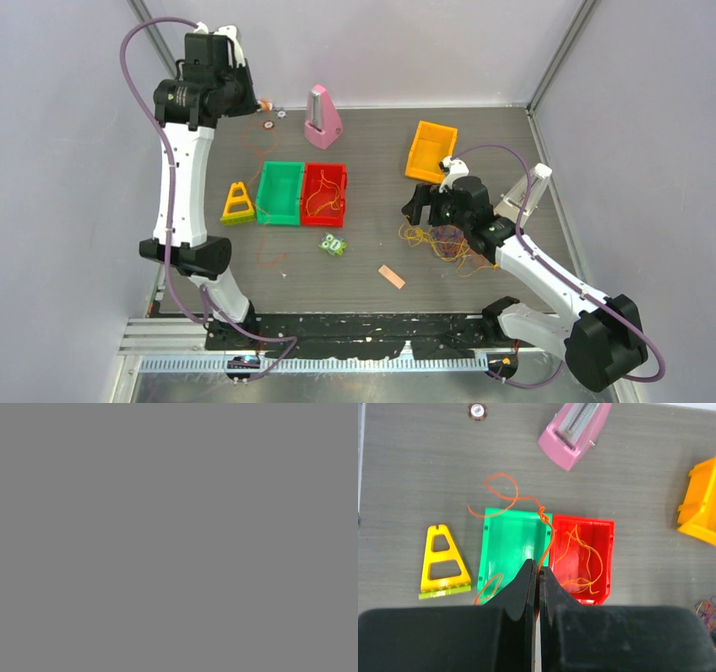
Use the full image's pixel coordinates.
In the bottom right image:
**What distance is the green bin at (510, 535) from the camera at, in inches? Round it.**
20 in

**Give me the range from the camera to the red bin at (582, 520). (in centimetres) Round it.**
45 cm

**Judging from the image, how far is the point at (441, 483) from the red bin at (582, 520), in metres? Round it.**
0.29 m

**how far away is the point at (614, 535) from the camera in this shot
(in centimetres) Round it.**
54 cm

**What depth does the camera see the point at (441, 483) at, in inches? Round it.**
19 in

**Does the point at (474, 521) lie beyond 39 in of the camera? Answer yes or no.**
No

